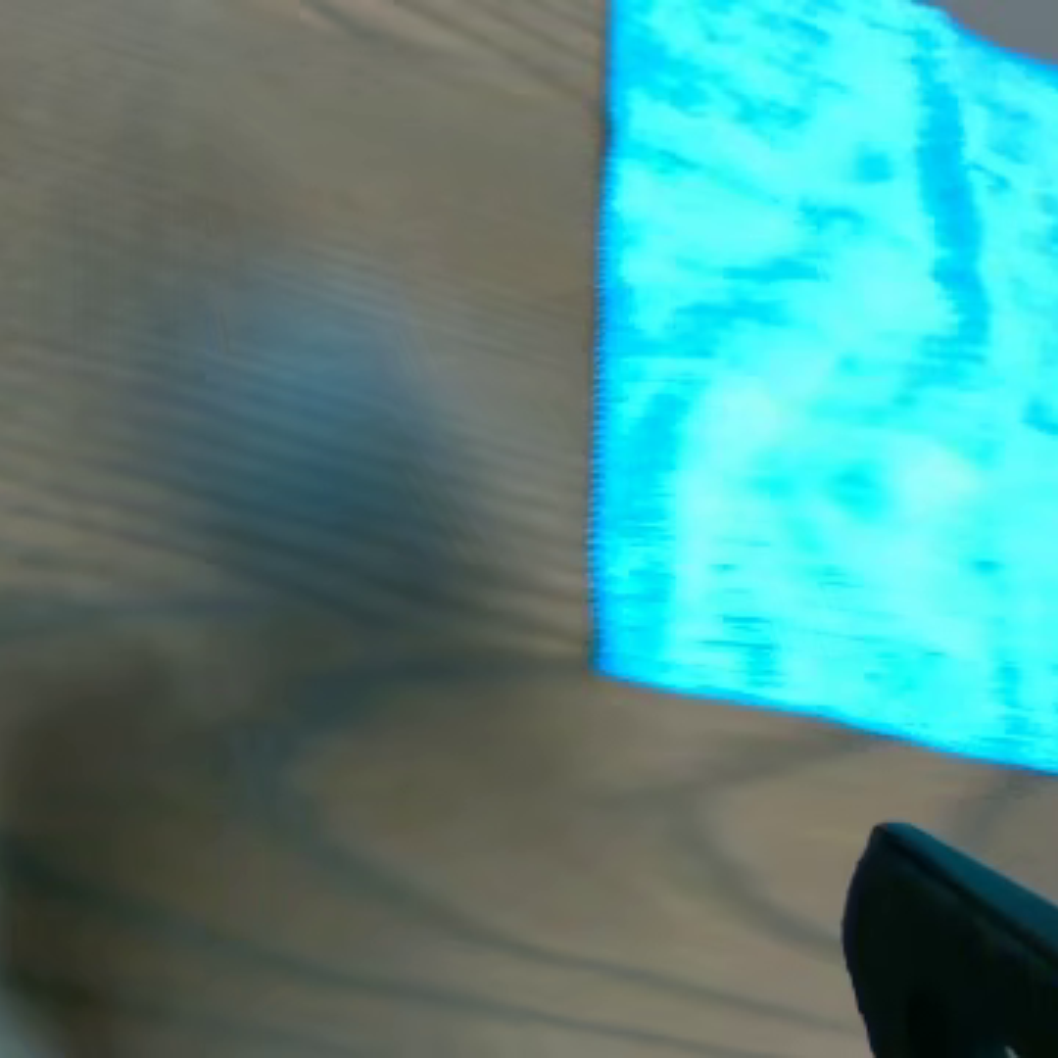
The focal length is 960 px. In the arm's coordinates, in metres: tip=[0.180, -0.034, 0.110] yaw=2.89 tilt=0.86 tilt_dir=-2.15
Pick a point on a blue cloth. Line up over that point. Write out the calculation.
Blue cloth: pixel (938, 553)
Where the gripper would land: (186, 865)
Offset right in the picture ≈ 0.231 m
Offset up in the picture ≈ 0.098 m
Picture right, in the arm's axes = (cos(yaw), sin(yaw)) = (cos(2.89), sin(2.89)) = (-0.969, 0.249)
Picture up, in the arm's axes = (-sin(yaw), cos(yaw)) = (-0.249, -0.969)
Move = offset right * picture right + offset up * picture up = 0.231 * (-0.969, 0.249) + 0.098 * (-0.249, -0.969) = (-0.248, -0.037) m
Target = tip + move = (0.180, -0.034) + (-0.248, -0.037) = (-0.068, -0.071) m
Distance to move = sqrt((-0.248)^2 + (-0.037)^2) = 0.251 m
Already lined up (within 0.02 m)? 0.251 >= 0.02, so no
